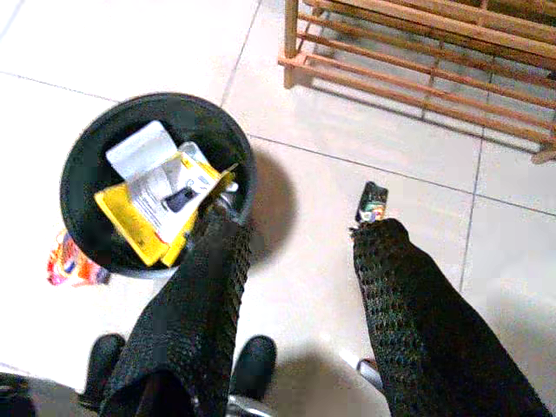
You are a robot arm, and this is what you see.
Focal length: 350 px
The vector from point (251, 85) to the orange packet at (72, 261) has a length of 50.3 centimetres.
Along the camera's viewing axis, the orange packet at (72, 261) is 64.9 centimetres out.
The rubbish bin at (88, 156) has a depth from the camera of 48.9 centimetres.
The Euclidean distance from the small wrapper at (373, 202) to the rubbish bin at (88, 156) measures 48.7 centimetres.
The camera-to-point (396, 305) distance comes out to 7.3 centimetres.
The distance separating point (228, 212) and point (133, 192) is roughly 15.1 centimetres.
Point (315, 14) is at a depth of 79.6 centimetres.
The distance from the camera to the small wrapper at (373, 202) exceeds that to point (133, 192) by 21.2 centimetres.
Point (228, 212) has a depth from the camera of 55.4 centimetres.
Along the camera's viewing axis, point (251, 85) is 76.5 centimetres out.
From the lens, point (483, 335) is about 6.3 centimetres away.
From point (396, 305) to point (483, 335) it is 1.6 centimetres.
